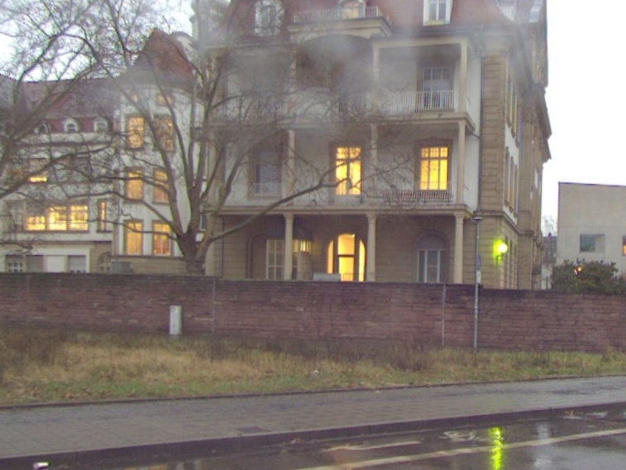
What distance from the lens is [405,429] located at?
36.6 ft

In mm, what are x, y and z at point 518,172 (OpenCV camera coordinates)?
(13039, -3776, 52158)

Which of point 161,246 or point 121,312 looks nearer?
point 121,312

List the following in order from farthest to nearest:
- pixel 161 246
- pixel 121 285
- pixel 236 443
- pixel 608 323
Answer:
pixel 161 246 > pixel 121 285 > pixel 608 323 > pixel 236 443

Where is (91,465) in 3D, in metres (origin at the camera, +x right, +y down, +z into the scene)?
(-2.26, 2.27, 8.45)

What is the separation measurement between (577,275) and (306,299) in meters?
10.2

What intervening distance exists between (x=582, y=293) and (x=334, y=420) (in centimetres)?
2137

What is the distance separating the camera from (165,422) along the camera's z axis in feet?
33.7

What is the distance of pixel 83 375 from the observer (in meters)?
13.3

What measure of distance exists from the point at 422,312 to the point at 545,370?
12.3 m

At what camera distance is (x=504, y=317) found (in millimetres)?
30048

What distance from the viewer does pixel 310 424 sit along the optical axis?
1055cm

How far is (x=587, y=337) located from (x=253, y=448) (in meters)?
23.2

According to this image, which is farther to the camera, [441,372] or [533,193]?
[533,193]

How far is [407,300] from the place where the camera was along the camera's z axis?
101 feet

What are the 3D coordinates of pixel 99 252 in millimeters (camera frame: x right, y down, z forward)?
(-19088, 1658, 75891)

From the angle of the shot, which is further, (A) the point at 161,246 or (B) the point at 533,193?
(A) the point at 161,246

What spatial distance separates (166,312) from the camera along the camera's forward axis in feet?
111

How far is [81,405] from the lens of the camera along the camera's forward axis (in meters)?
11.4

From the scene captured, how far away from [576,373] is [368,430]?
915 cm

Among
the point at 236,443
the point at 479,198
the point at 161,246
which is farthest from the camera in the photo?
the point at 161,246

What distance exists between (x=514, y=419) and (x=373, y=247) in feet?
95.6

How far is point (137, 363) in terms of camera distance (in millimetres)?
15151
